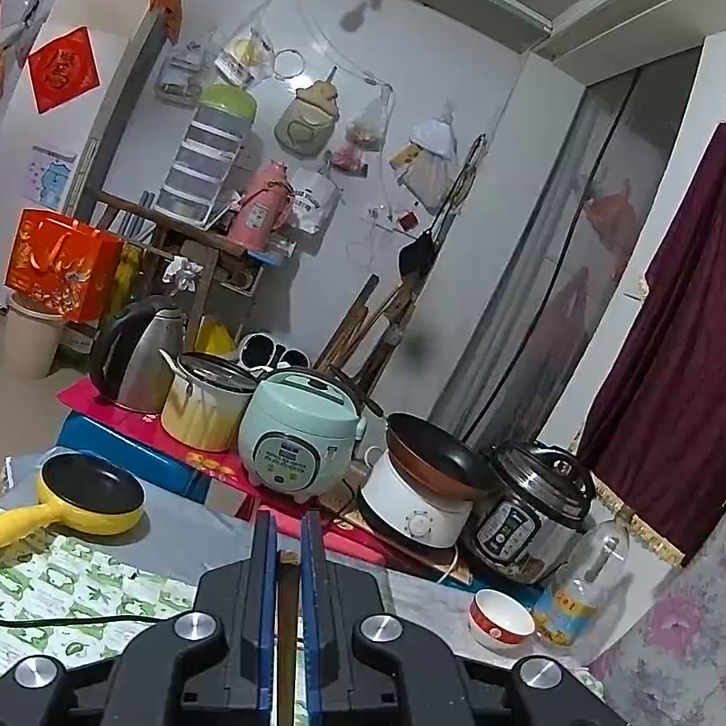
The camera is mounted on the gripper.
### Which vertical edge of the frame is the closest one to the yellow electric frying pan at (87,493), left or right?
Left.

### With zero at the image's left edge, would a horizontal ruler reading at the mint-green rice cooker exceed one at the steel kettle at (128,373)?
Yes.

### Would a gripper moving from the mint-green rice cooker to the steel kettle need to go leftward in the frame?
Yes.

